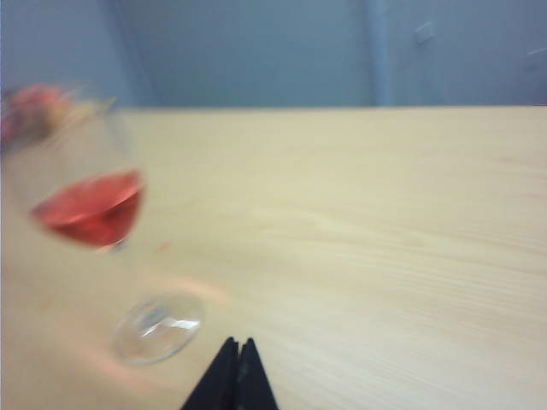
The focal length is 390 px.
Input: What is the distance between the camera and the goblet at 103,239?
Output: 252 millimeters
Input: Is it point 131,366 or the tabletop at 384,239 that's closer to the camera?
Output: Point 131,366
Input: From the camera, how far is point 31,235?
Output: 524 millimeters
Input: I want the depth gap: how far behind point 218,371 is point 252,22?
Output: 1906 millimeters
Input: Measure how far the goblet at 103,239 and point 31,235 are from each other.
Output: 350 millimeters
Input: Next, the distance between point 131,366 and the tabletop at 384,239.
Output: 243 millimeters
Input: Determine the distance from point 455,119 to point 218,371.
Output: 609 millimeters
